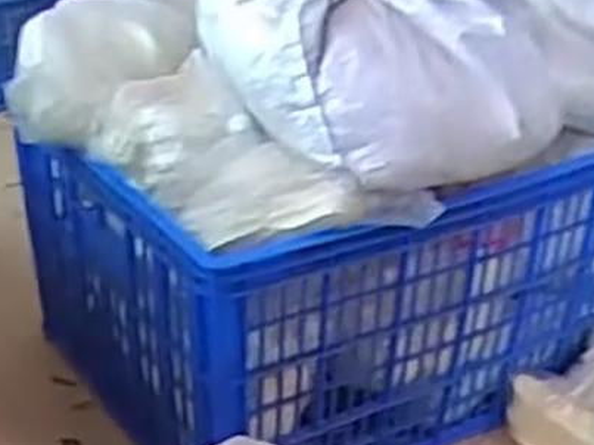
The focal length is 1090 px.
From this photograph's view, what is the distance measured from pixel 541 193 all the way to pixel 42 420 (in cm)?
88.7

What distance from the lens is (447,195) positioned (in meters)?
1.498

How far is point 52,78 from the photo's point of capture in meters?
1.650

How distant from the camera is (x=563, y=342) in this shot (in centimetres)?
183.7

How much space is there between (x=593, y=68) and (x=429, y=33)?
1.142ft

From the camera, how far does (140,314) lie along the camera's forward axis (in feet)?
5.206

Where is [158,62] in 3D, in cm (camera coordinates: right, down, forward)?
(-22.8, -26.2, 180.5)

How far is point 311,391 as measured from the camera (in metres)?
1.575

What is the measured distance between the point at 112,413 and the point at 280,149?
65.6cm

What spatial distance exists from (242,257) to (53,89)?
1.554ft

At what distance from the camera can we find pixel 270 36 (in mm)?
1419

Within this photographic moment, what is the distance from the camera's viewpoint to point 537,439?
69.94 inches

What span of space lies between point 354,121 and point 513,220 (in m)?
0.368

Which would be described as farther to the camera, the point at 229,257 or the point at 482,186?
the point at 482,186

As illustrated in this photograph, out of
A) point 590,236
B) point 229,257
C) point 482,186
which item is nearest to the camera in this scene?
point 229,257

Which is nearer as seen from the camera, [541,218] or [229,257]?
[229,257]

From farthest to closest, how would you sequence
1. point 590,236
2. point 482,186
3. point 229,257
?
1. point 590,236
2. point 482,186
3. point 229,257

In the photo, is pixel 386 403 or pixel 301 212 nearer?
pixel 301 212

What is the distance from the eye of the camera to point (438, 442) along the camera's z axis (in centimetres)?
177.8

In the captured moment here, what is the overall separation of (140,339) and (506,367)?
608 mm

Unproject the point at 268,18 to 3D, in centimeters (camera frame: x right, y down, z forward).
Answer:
(-3.6, -26.4, 142.9)

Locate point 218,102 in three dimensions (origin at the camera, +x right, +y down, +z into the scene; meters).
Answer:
(-0.108, -0.165, 1.516)

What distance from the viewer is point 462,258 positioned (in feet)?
5.248
